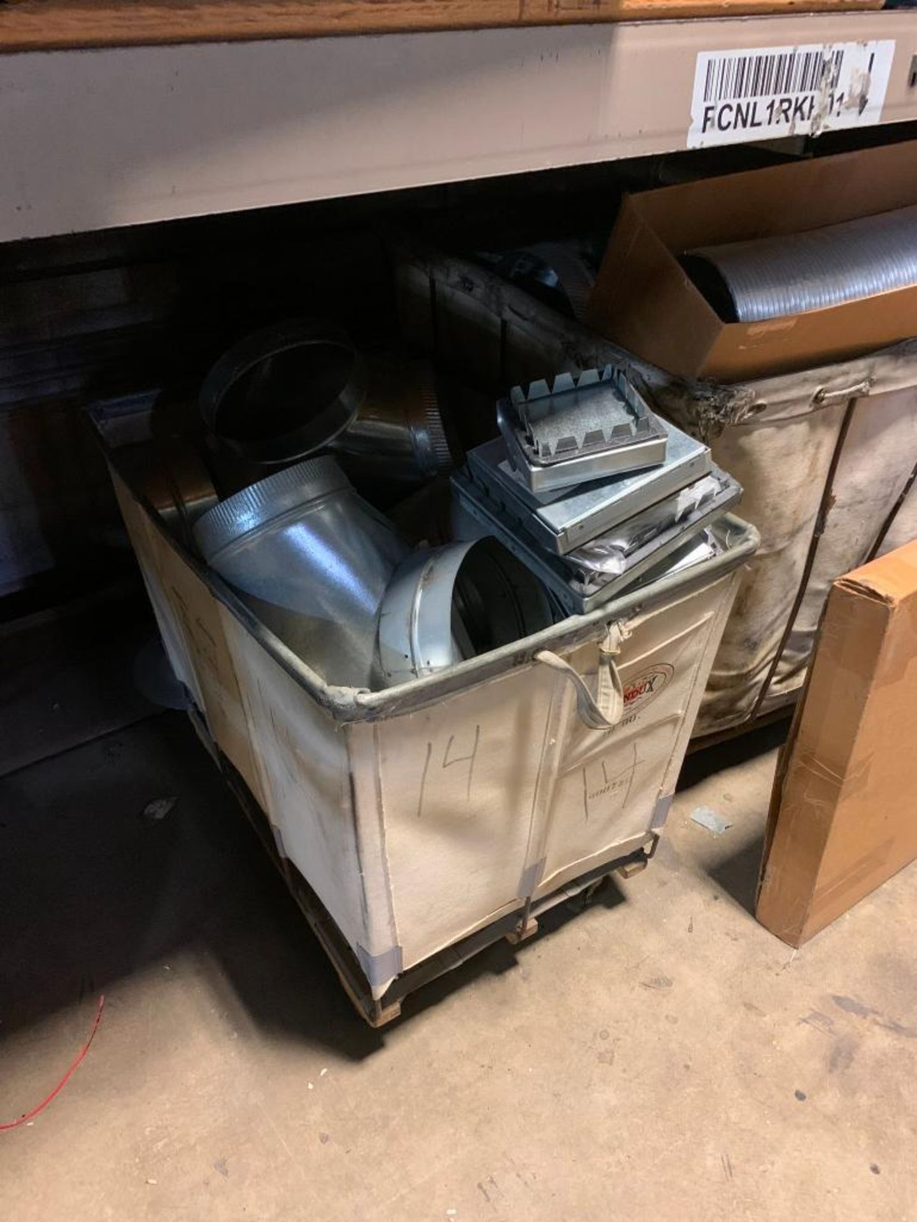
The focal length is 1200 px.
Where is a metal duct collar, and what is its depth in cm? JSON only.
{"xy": [267, 503], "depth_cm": 191.5}
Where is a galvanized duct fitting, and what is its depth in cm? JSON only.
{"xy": [307, 564], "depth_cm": 193.7}
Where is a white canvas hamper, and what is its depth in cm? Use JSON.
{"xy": [447, 748], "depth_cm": 183.2}
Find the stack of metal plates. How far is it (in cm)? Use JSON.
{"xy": [597, 519], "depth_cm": 181.5}
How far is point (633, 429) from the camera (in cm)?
184.5
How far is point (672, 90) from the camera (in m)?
1.605
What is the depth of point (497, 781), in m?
1.960
